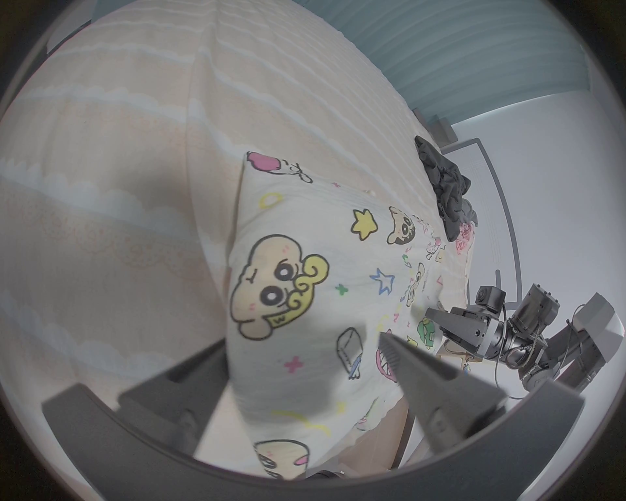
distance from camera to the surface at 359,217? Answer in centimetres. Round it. 10 cm or so.
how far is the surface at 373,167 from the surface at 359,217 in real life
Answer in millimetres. My estimate is 175 mm.
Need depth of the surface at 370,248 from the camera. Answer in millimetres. I'd say 108 mm.
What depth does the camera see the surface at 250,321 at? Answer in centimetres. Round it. Close to 6 cm.
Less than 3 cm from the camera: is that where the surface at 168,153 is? Nope.
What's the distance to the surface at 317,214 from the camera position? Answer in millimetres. I'd estimate 88 mm.
